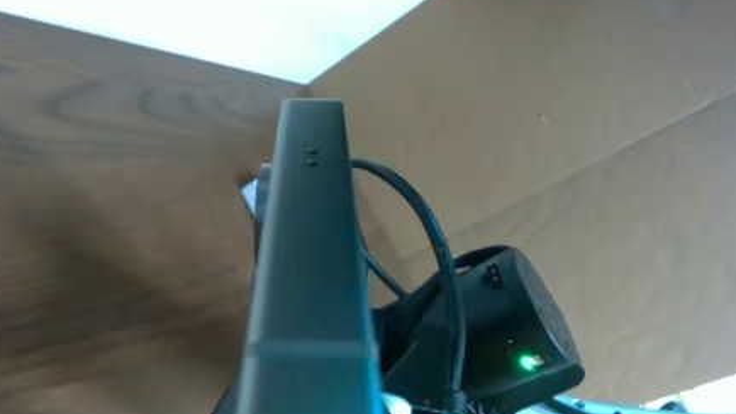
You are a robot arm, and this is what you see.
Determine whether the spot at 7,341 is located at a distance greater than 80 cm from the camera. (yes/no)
No
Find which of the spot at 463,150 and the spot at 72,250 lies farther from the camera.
The spot at 463,150
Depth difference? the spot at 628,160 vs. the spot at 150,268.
41.3 cm
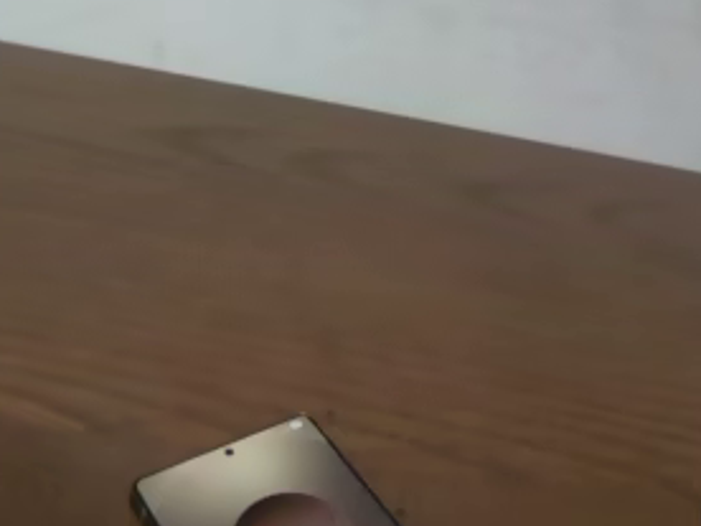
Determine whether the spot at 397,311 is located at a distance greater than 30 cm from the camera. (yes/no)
Yes
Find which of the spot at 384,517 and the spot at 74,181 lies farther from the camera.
The spot at 74,181
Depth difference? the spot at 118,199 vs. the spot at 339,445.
10.7 cm
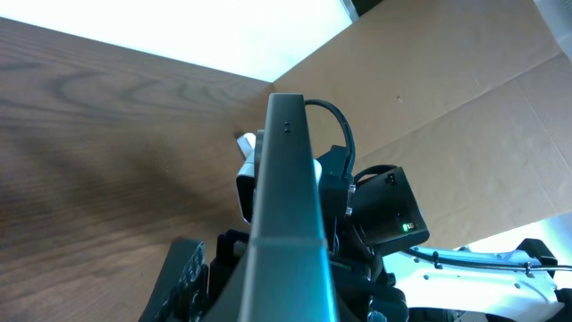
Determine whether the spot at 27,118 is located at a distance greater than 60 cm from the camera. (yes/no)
No
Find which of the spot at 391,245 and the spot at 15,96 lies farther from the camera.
The spot at 15,96
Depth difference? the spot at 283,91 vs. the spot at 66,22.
66.3 cm
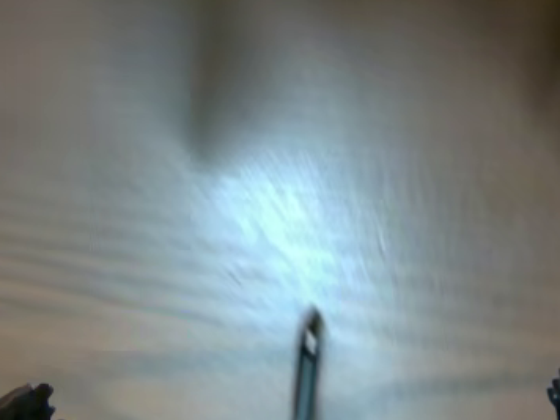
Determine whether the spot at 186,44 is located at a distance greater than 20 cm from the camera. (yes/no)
No
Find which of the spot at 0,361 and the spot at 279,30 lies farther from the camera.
The spot at 0,361
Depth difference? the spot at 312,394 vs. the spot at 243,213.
3.1 cm
